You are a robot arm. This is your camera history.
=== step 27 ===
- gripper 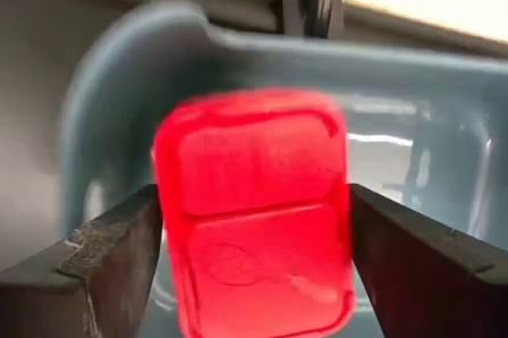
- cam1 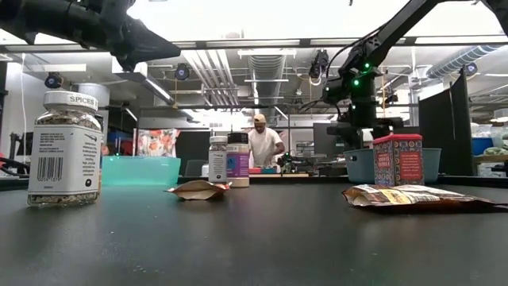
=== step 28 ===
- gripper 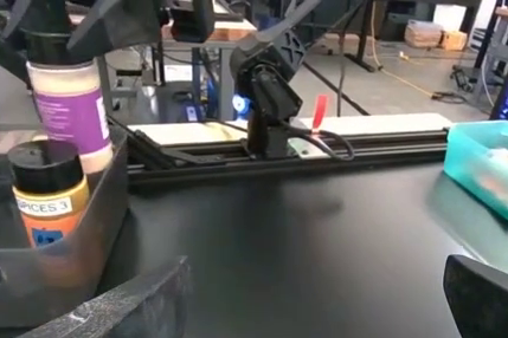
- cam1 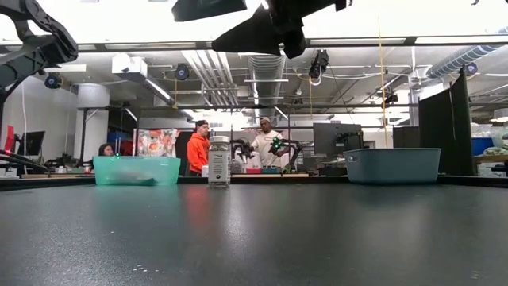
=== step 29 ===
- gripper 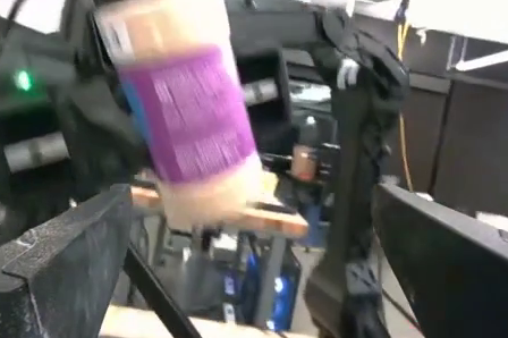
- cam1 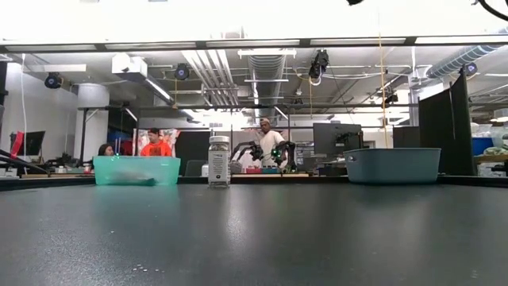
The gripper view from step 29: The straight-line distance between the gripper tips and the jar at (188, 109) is 5.5 cm.
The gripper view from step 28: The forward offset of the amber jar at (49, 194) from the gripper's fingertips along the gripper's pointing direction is 15.7 cm.
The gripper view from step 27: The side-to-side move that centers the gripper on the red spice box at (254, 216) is 0.3 cm left.
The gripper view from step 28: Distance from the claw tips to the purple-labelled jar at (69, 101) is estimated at 26.9 cm.
